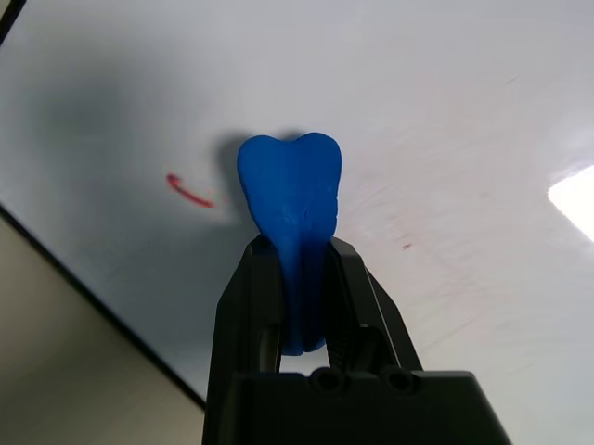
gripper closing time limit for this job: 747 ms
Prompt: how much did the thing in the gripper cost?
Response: i can't tell its price from a photo.

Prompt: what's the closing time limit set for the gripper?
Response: the closing time limit is 747 ms.

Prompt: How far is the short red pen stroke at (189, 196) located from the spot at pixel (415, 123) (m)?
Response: 0.087 metres.

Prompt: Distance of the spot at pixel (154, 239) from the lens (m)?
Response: 0.143 metres.

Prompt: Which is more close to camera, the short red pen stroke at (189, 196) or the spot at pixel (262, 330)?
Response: The spot at pixel (262, 330).

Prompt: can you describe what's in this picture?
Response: a black gripper is holding a smooth blue object over a shiny whitish surface with a few red marks and a dark edge at the lower left.

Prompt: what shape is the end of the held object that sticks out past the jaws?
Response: rounded, with two lobes and a notch

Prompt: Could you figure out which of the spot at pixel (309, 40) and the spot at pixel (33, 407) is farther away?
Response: The spot at pixel (33, 407).

